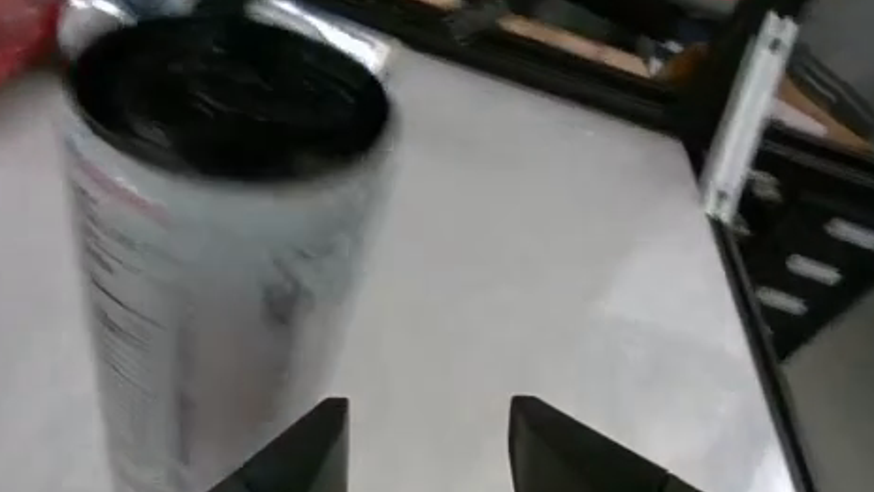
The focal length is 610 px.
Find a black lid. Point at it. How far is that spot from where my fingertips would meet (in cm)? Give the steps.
Where the fingertips would meet: pixel (425, 422), depth ≈ 11.0 cm
Black lid: pixel (223, 98), depth ≈ 11.0 cm
Forward = object depth − fingertip depth = 11.0 − 11.0 = 0.0 cm
Right of the fingertips ≈ -3.6 cm
Down from the fingertips ≈ -5.8 cm
Total distance = √(forward² + right² + down²) = √(0.0² + (-3.6)² + (-5.8)²) = 6.8 cm
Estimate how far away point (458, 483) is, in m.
0.24
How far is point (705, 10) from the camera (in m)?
0.66
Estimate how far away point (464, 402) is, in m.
0.27
